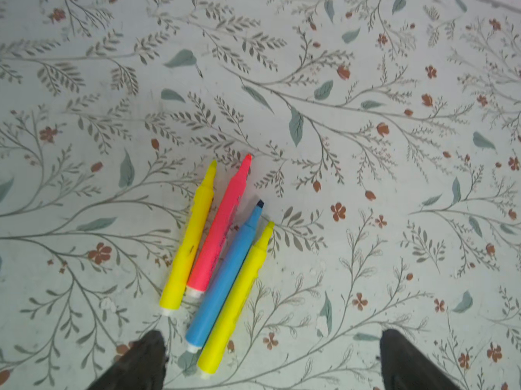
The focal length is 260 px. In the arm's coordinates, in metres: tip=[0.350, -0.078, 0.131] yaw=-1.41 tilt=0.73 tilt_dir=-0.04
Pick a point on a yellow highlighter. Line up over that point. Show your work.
Yellow highlighter: at (208, 363)
Going straight down, the gripper lands at: (247, 302)
Error right in the picture: about -0.028 m
Error up in the picture: about -0.038 m
Picture right, in the arm's axes = (cos(yaw), sin(yaw)) = (cos(-1.41), sin(-1.41)) = (0.160, -0.987)
Picture up, in the arm's axes = (-sin(yaw), cos(yaw)) = (0.987, 0.160)
Move = error right * picture right + error up * picture up = -0.028 * (0.160, -0.987) + (-0.038) * (0.987, 0.160) = (-0.042, 0.022) m
New position = tip + move = (0.350, -0.078) + (-0.042, 0.022) = (0.308, -0.056) m
Distance to move = sqrt((-0.042)^2 + 0.022^2) = 0.047 m
Lined up to begin with (within 0.02 m)? 0.047 >= 0.02, so no
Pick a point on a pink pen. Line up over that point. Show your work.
Pink pen: at (206, 262)
Going straight down, the gripper lands at: (247, 302)
Error right in the picture: about -0.034 m
Error up in the picture: about 0.030 m
Picture right, in the arm's axes = (cos(yaw), sin(yaw)) = (cos(-1.41), sin(-1.41)) = (0.160, -0.987)
Picture up, in the arm's axes = (-sin(yaw), cos(yaw)) = (0.987, 0.160)
Move = error right * picture right + error up * picture up = -0.034 * (0.160, -0.987) + 0.030 * (0.987, 0.160) = (0.024, 0.038) m
New position = tip + move = (0.350, -0.078) + (0.024, 0.038) = (0.374, -0.040) m
Distance to move = sqrt(0.024^2 + 0.038^2) = 0.045 m
Lined up to begin with (within 0.02 m)? 0.045 >= 0.02, so no
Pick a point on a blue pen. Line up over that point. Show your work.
Blue pen: at (198, 332)
Going straight down, the gripper lands at: (247, 302)
Error right in the picture: about -0.036 m
Error up in the picture: about -0.018 m
Picture right, in the arm's axes = (cos(yaw), sin(yaw)) = (cos(-1.41), sin(-1.41)) = (0.160, -0.987)
Picture up, in the arm's axes = (-sin(yaw), cos(yaw)) = (0.987, 0.160)
Move = error right * picture right + error up * picture up = -0.036 * (0.160, -0.987) + (-0.018) * (0.987, 0.160) = (-0.024, 0.033) m
New position = tip + move = (0.350, -0.078) + (-0.024, 0.033) = (0.326, -0.045) m
Distance to move = sqrt((-0.024)^2 + 0.033^2) = 0.041 m
Lined up to begin with (within 0.02 m)? 0.041 >= 0.02, so no
